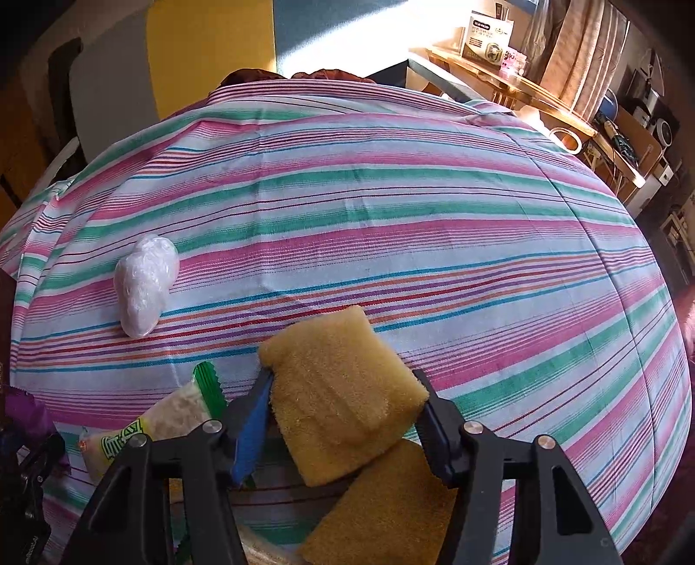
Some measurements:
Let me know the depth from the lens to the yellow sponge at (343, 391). ~95 mm
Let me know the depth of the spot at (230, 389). ~122 mm
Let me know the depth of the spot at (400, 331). ~140 mm
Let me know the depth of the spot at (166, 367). ~124 mm
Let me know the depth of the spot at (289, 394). ~100 mm
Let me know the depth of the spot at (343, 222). ~172 mm
